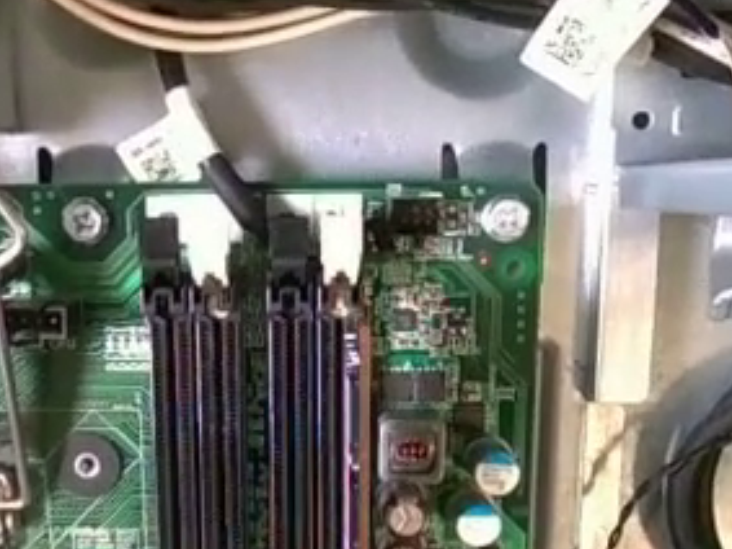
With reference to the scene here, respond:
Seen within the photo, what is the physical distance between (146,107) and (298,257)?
0.045 meters

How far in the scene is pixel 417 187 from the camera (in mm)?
178

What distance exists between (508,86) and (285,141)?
0.131 ft

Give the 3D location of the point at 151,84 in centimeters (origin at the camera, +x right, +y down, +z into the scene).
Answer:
(-3.8, -3.3, 18.2)

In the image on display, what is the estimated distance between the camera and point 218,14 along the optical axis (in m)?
0.174

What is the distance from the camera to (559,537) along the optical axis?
0.194m

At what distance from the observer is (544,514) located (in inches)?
7.62

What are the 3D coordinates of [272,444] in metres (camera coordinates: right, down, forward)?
(-0.016, 0.029, 0.174)

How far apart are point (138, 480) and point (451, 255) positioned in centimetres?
6.8

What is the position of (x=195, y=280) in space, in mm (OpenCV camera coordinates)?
(-28, 1, 165)

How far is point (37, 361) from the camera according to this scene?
0.579 ft

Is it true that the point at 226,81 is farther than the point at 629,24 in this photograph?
Yes

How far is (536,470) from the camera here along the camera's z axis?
192 mm

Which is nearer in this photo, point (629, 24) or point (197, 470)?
point (629, 24)

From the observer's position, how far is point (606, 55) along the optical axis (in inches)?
6.11

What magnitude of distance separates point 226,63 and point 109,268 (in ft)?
0.134

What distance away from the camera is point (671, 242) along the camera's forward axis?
0.192 metres

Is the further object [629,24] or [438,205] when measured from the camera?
[438,205]

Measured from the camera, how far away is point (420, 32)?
0.186m

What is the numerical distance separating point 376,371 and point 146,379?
0.133 feet

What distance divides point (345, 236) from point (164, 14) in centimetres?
4.7
